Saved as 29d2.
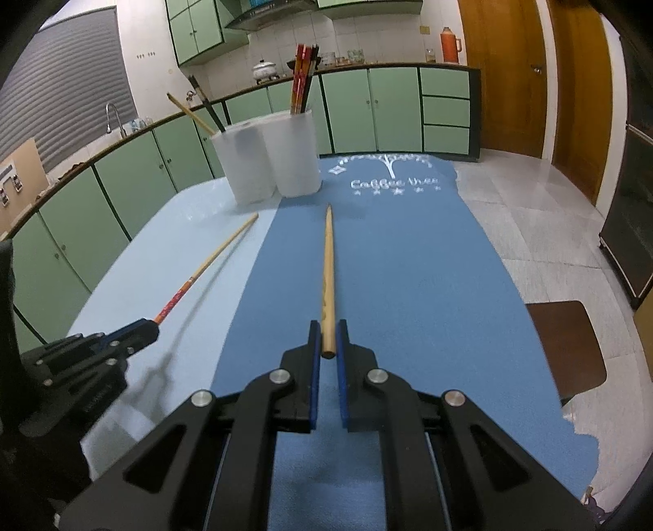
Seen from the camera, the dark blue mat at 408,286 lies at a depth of 20.1 centimeters.
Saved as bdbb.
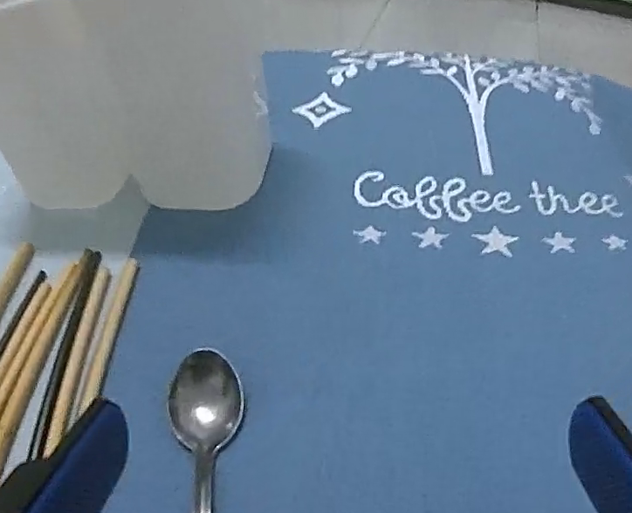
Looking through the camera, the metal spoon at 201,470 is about 17.3 centimeters away.
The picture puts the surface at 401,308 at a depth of 21.8 centimeters.
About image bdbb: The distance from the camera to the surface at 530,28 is 143.0 centimeters.
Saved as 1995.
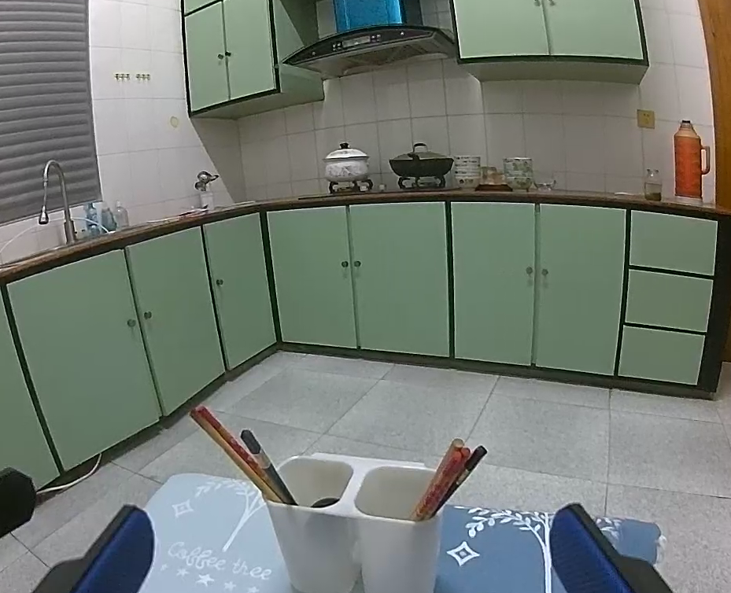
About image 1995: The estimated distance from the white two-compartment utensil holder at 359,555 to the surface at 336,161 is 216.3 centimeters.
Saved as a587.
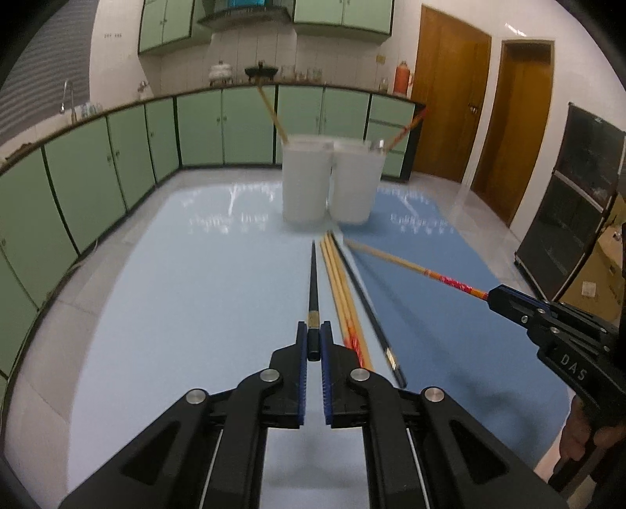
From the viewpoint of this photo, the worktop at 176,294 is 24.2 centimeters away.
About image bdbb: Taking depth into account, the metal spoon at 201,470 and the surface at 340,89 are 24.1 centimeters apart.
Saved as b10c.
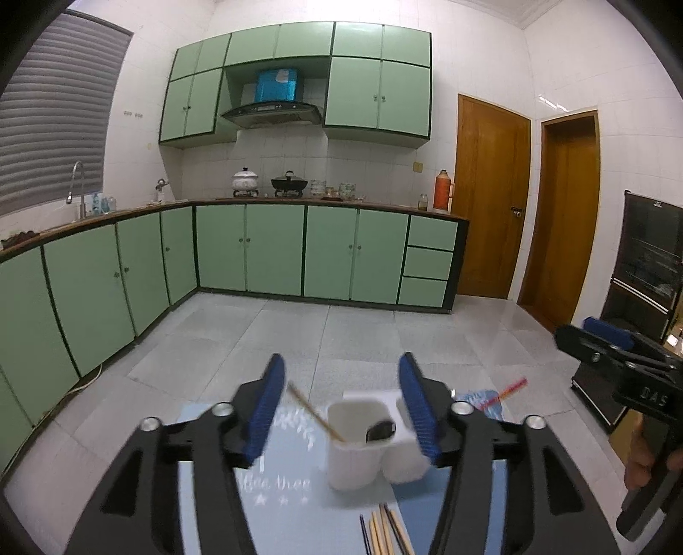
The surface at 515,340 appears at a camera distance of 165.0 centimeters.
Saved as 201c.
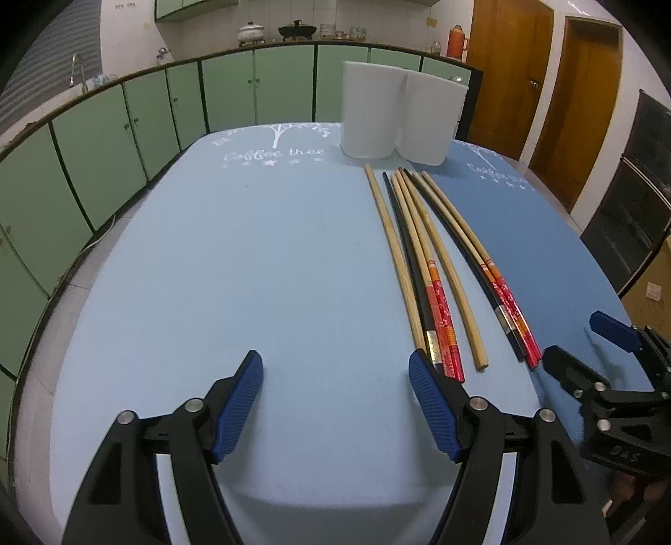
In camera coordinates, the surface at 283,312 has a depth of 14.7 centimeters.
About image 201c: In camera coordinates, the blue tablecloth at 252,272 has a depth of 16.5 centimeters.
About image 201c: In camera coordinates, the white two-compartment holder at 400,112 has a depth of 24.6 centimeters.
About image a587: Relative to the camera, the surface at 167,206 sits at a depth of 38.6 centimeters.
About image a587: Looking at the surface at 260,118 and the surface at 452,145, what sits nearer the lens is the surface at 260,118.
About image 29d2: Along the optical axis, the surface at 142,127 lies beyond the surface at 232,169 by 112.3 centimeters.
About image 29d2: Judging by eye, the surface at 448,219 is 26.2 centimeters from the camera.
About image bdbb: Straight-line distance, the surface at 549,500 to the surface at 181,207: 21.1 centimeters.
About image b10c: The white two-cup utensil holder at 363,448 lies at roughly 22.1 centimeters from the camera.
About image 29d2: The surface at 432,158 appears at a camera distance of 42.3 centimeters.
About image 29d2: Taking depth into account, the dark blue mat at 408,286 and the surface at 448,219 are 11.9 centimeters apart.
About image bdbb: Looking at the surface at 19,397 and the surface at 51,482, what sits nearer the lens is the surface at 51,482.
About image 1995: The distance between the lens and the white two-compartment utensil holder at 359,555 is 37.3 centimeters.
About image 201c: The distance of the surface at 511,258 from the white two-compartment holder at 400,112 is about 20.5 centimeters.
